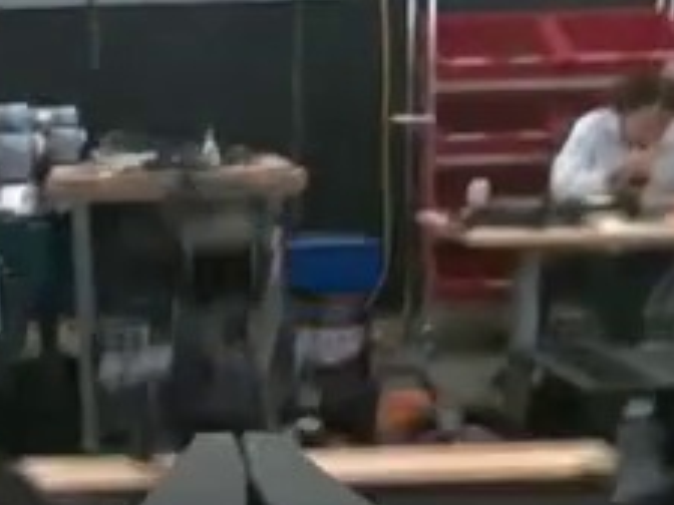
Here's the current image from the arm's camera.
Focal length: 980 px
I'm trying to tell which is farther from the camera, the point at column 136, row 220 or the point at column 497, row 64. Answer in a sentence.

That's the point at column 497, row 64.

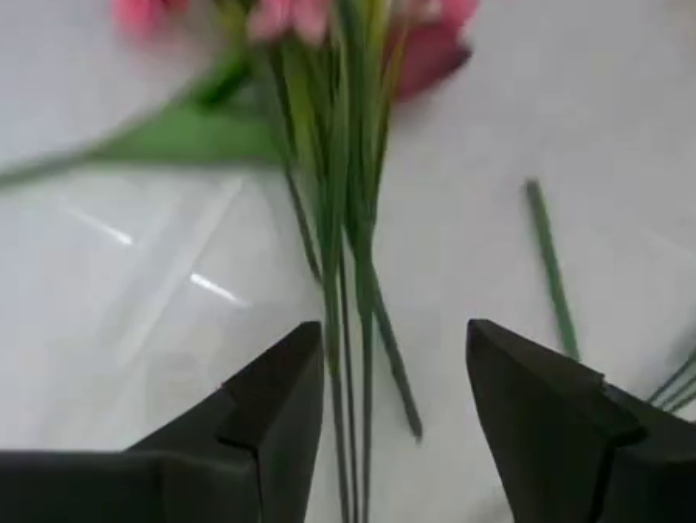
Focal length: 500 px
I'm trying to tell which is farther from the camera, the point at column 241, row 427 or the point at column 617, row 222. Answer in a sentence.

That's the point at column 617, row 222.

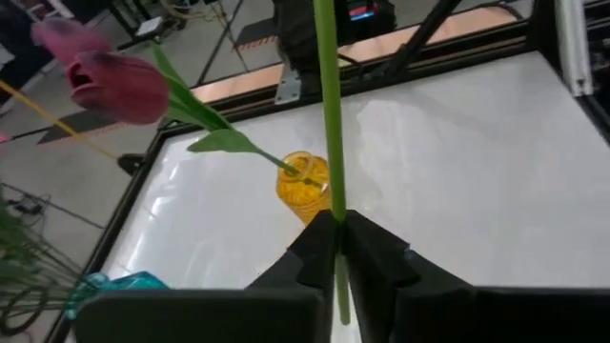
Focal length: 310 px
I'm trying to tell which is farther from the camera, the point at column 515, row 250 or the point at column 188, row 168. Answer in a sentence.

That's the point at column 188, row 168.

